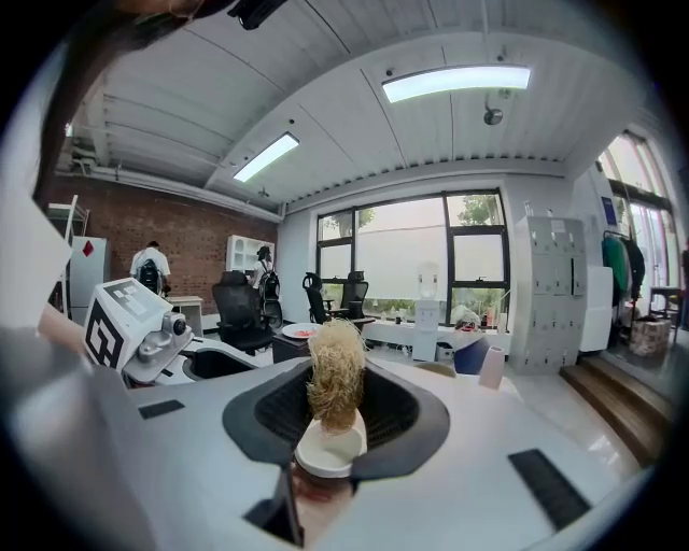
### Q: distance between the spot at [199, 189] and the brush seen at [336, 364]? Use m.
~3.50 m

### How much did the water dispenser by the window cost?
I can't tell its price from the photo.

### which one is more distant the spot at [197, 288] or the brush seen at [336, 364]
the spot at [197, 288]

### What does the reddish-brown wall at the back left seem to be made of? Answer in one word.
Brick

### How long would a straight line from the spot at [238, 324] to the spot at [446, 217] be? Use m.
~3.30 m

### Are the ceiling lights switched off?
No, they're on.

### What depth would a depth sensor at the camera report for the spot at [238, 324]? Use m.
~1.60 m

